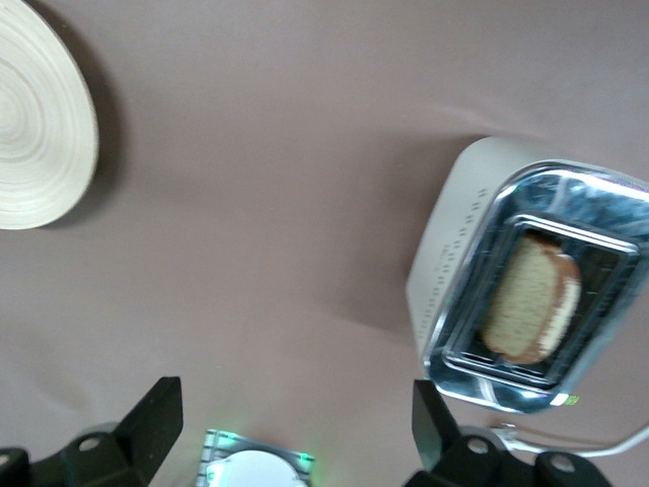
As the crow flies, the toaster at (508, 192) to the bread at (534, 301) is 93 mm.
The bread is roughly 67 mm across.
The overall length of the bread works out to 106 mm.
